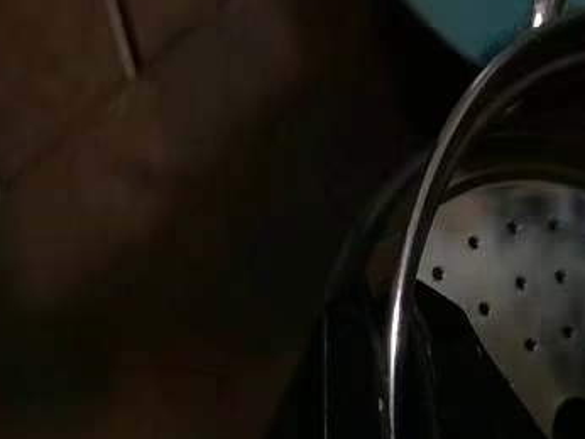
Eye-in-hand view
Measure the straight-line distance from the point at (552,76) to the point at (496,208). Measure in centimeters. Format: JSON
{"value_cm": 4.4}
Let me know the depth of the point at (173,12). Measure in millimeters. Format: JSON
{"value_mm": 412}
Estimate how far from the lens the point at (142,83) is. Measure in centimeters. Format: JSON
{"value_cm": 44.0}
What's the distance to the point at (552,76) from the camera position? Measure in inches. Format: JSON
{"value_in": 6.1}
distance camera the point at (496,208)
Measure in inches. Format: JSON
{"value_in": 7.3}
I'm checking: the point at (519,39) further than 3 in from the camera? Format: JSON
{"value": true}
